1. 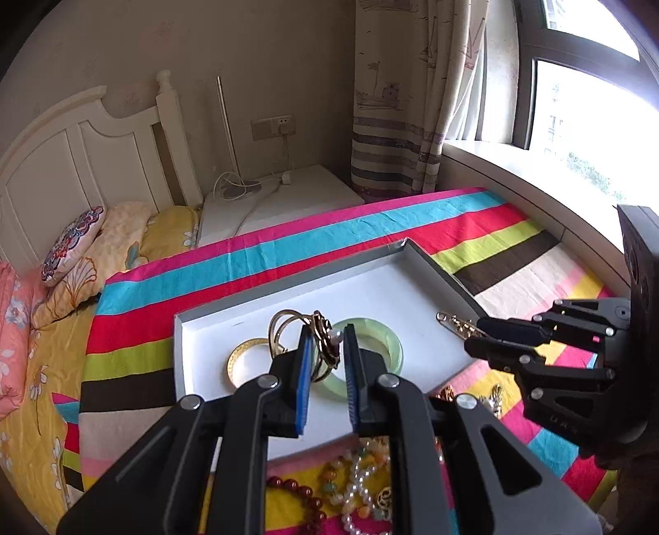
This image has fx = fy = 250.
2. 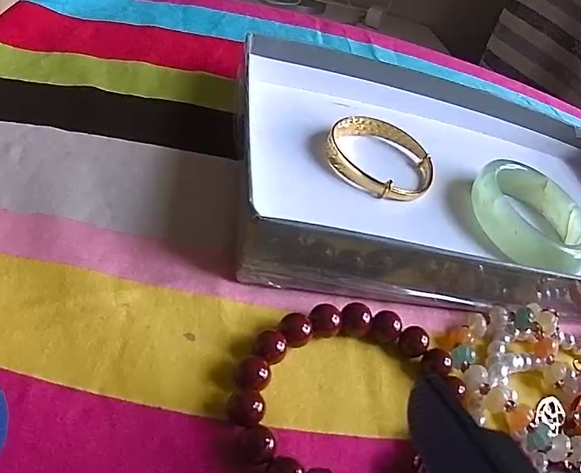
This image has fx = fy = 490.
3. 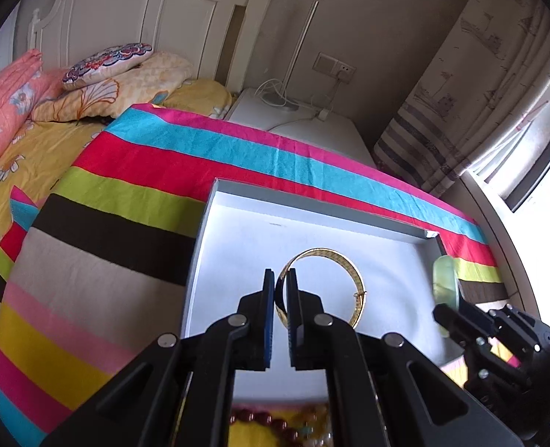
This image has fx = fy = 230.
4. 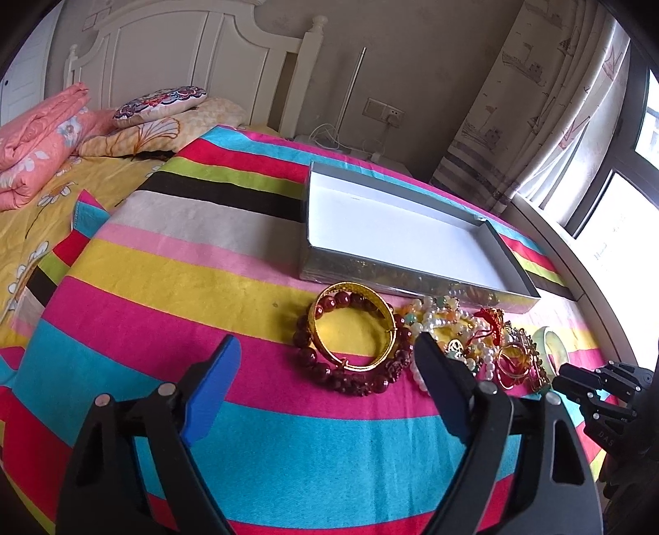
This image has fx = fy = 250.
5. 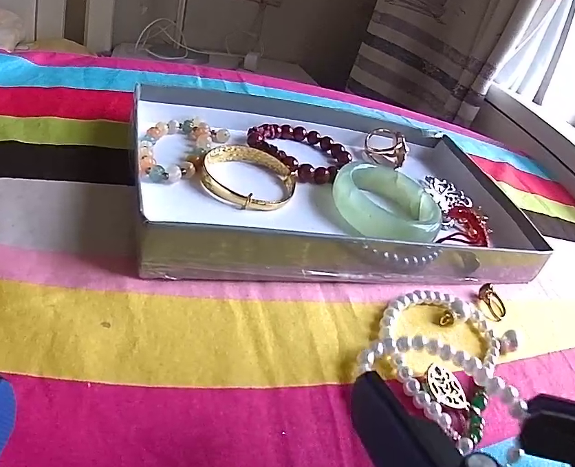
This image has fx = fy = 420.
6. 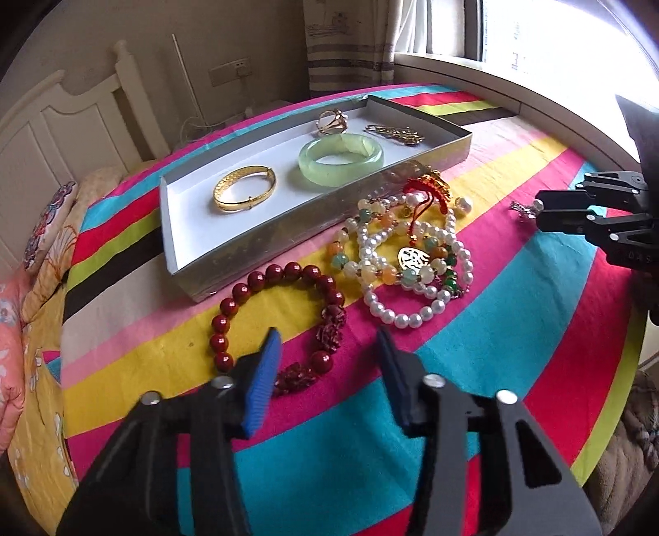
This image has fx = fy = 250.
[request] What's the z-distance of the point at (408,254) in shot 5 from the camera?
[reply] Approx. 21.8 centimeters.
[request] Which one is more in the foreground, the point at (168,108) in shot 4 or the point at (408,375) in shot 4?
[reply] The point at (408,375) in shot 4.
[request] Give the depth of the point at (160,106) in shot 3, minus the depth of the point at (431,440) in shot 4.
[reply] 49.2 centimeters.
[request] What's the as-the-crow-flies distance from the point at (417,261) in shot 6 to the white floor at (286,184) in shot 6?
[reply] Approx. 13.8 centimeters.
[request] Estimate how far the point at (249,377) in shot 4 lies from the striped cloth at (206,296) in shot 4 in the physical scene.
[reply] Approx. 6.2 centimeters.
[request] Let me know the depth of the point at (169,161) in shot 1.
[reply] Approx. 78.1 centimeters.
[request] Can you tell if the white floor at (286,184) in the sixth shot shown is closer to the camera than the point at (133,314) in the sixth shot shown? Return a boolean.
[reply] False
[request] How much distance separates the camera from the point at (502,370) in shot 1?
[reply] Approx. 12.6 centimeters.
